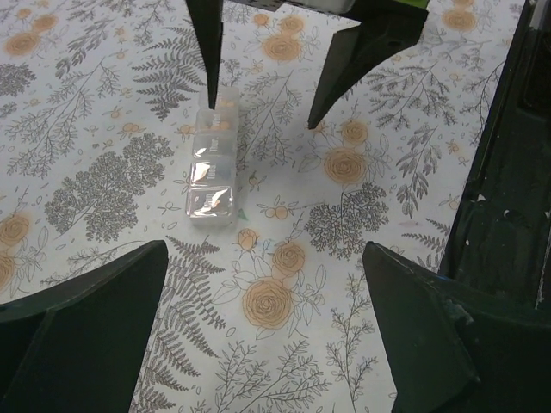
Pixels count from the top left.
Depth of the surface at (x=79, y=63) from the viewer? ~38.8 centimeters
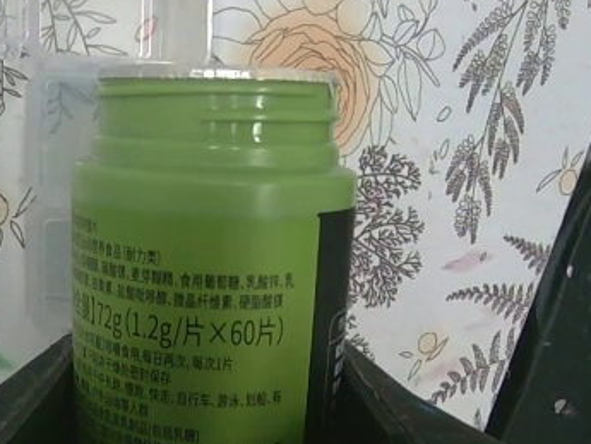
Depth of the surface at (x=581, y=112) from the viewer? ~23.5 centimeters
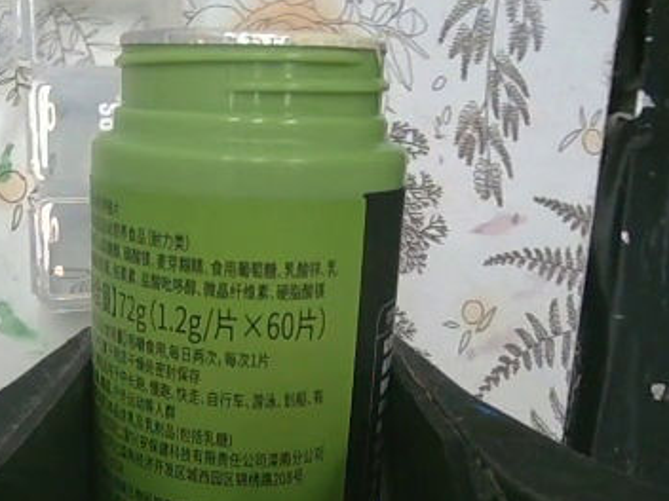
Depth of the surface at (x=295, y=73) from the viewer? ~9.6 centimeters
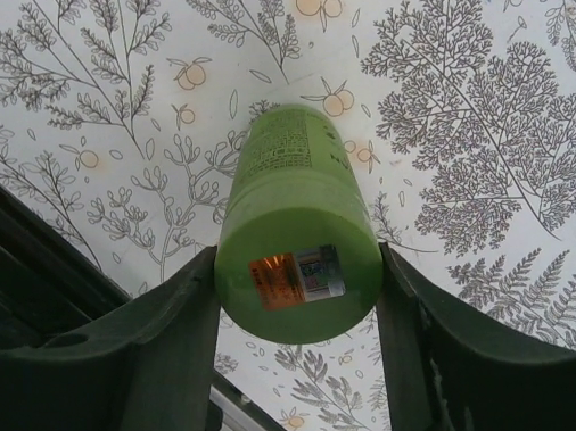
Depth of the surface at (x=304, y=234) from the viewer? ~12.3 centimeters
